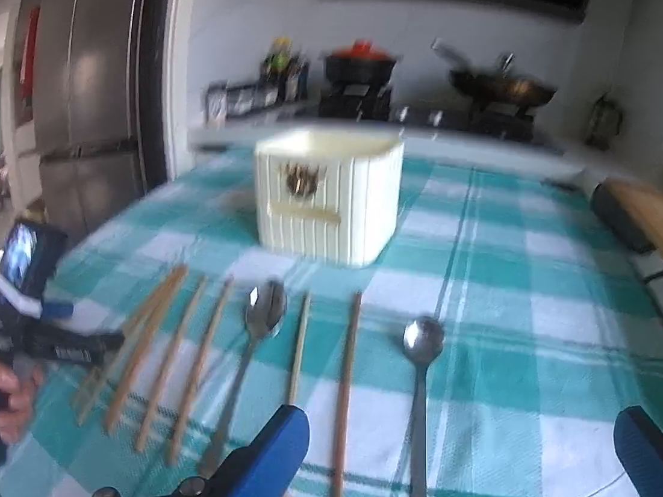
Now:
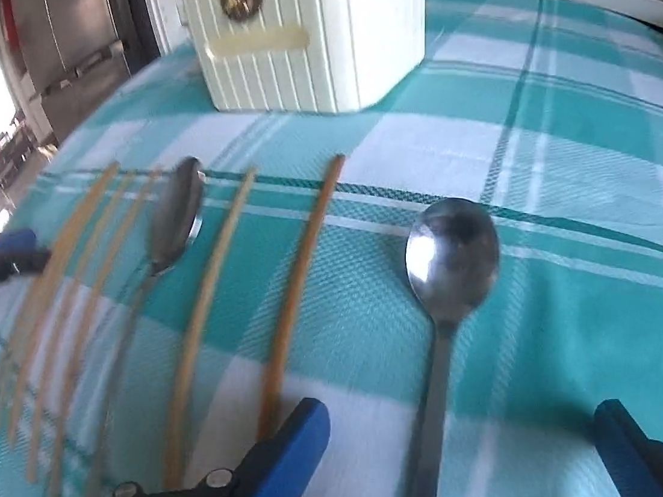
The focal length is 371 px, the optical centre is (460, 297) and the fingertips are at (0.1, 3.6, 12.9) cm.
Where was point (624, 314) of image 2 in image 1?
[504, 363]
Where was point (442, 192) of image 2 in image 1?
[416, 313]
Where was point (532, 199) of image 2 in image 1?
[459, 316]
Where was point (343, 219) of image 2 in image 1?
[367, 325]
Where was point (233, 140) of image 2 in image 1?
[287, 272]
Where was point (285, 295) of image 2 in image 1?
[344, 355]
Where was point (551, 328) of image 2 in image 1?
[469, 368]
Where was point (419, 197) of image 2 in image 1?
[403, 316]
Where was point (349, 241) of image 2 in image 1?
[372, 334]
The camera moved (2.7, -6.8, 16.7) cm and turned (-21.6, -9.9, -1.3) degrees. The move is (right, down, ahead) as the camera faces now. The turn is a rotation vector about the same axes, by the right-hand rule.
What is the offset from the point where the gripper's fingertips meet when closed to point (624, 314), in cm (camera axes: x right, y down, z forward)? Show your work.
Same point in image 1: (504, 363)
Lens distortion: small
With the camera's turn undone = (504, 363) rotated by (21.6, 9.9, 1.3) degrees = (572, 223)
Parallax in y = 223 - 314 = -91 px
Pixels from centre = 223 - 297 = -74 px
Depth = (focal length * move down - pixels from centre * move ahead) / parallax = (371 * (-6.8) - (-74) * 16.7) / (-91) = (-2522.8 - (-1235.8)) / (-91) = -1287 / (-91) = 14.1 cm
Right of the camera ~ 6.7 cm
Down from the camera ~ 0.7 cm
Offset = (right, down, depth) - fingertips = (6.7, 0.7, 14.1) - (0.1, 3.6, 12.9) = (6.6, -2.9, 1.2) cm
Would the fingertips close on that exact spot? no
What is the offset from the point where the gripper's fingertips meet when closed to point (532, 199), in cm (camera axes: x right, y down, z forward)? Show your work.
Same point in image 1: (459, 316)
Lens distortion: too large to triangulate
Depth ~ 17.1 cm
Right of the camera ~ 3.5 cm
Down from the camera ~ -4.7 cm
Offset = (right, down, depth) - fingertips = (3.5, -4.7, 17.1) - (0.1, 3.6, 12.9) = (3.4, -8.3, 4.2) cm
Would the fingertips close on that exact spot? no
